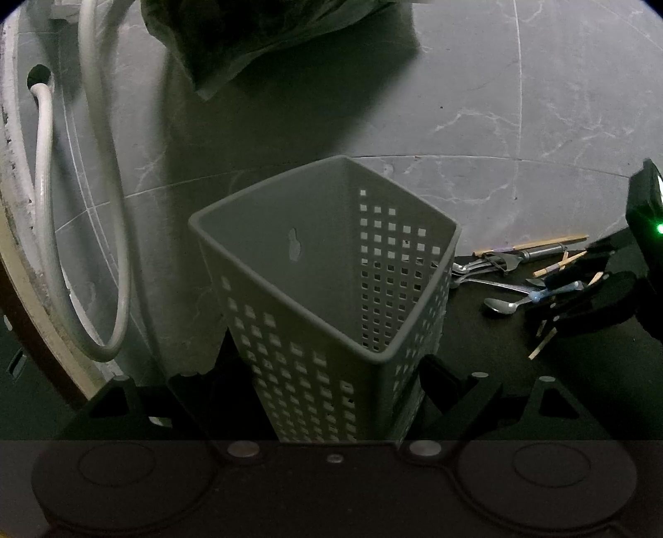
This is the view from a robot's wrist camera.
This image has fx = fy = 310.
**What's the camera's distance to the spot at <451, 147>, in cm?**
35.6 cm

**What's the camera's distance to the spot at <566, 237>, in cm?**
43.4 cm

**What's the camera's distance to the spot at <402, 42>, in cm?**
28.0 cm

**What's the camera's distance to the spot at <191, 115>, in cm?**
30.1 cm

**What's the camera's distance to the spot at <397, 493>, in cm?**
4.5 cm

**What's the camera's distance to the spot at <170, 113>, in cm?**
29.5 cm

